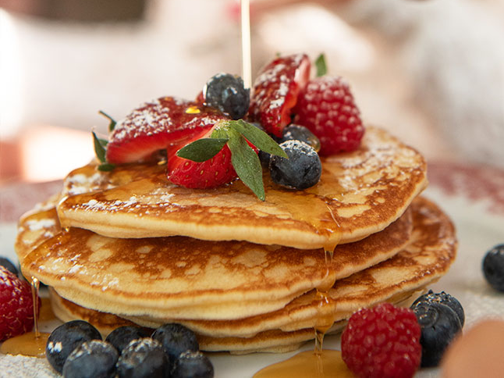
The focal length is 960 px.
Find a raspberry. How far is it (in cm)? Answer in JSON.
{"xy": [330, 115], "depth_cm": 29.2}
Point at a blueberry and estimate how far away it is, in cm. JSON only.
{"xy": [436, 330], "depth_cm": 24.7}
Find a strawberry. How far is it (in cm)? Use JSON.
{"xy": [221, 157], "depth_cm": 26.0}
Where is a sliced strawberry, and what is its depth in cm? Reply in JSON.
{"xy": [156, 129], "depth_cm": 27.0}
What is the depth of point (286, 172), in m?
0.263
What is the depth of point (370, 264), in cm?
26.7
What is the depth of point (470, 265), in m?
0.315
